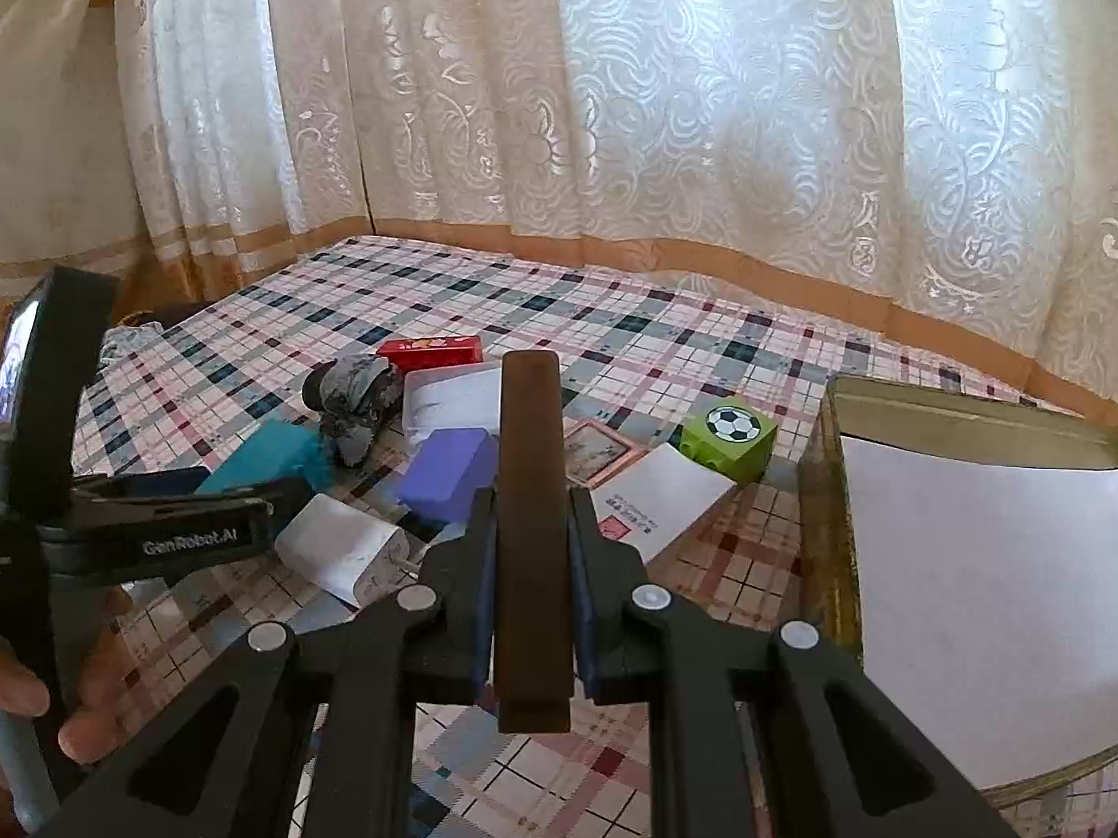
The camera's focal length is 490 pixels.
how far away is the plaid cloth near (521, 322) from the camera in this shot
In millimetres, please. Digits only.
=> 378
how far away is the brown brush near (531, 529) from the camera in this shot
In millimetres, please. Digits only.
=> 103
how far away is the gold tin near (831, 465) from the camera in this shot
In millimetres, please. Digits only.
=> 168
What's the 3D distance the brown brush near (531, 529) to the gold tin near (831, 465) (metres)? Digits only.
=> 0.138
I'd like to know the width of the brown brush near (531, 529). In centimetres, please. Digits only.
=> 1.5
